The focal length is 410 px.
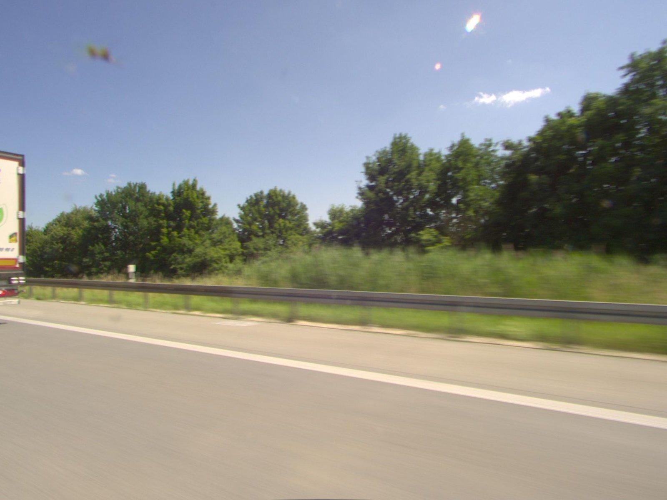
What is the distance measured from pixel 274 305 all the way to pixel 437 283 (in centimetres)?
498

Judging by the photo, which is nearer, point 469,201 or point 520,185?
point 520,185

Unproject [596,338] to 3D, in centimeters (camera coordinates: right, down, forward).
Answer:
(485, 157, 770)

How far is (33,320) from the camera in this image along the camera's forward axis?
32.7 ft

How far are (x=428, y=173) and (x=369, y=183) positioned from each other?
5292 mm

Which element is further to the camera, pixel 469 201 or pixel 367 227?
pixel 367 227

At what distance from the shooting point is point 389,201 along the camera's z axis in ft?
108

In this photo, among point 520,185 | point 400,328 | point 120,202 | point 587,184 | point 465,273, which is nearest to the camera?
point 400,328

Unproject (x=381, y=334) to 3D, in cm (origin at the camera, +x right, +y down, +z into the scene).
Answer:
(97, 166, 837)

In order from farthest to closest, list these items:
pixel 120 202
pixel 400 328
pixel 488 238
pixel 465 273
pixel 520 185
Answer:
1. pixel 120 202
2. pixel 488 238
3. pixel 520 185
4. pixel 465 273
5. pixel 400 328

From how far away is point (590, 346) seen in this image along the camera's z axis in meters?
7.57

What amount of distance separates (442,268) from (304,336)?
626 centimetres

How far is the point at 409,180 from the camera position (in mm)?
32479

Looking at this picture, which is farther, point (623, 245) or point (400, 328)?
point (623, 245)

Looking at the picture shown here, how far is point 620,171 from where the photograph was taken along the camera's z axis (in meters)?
23.7

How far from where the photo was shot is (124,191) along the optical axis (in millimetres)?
48900

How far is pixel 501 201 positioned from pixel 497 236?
4427mm

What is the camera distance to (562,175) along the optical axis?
27.7 m

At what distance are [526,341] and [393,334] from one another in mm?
2517

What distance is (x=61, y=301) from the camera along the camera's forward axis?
14.6 meters

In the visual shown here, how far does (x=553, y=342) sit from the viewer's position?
7905 mm

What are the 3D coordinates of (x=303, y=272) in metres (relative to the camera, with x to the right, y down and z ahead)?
(-1.02, 0.73, 13.91)

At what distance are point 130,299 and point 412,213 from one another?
2221 cm
